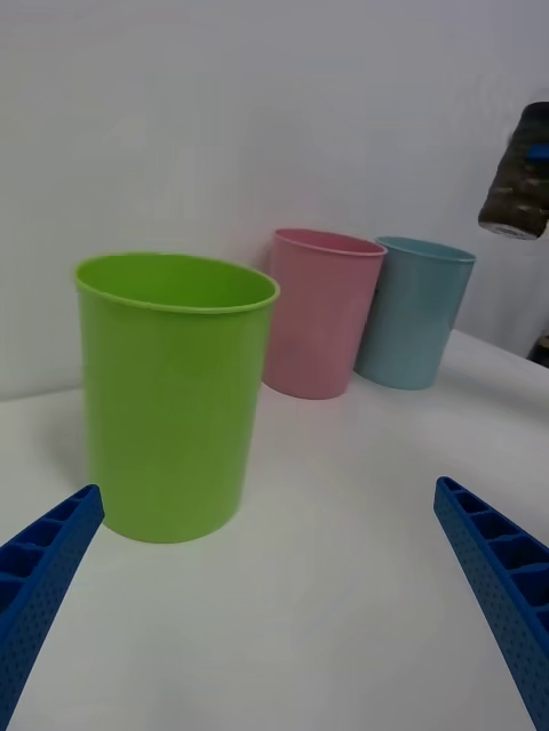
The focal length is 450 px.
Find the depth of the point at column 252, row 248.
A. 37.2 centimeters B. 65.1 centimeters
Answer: B.
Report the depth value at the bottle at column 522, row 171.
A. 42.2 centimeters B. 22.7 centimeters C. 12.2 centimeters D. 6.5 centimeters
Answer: A.
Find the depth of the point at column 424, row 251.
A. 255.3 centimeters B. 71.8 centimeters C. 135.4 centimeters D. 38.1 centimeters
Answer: B.
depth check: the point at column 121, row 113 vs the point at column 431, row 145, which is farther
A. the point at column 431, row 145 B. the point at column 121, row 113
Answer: A.
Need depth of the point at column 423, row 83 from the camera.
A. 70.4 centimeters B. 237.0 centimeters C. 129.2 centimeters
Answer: A.
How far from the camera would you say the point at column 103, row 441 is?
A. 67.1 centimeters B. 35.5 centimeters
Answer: B.
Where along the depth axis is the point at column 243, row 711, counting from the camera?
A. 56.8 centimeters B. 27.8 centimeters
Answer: B.
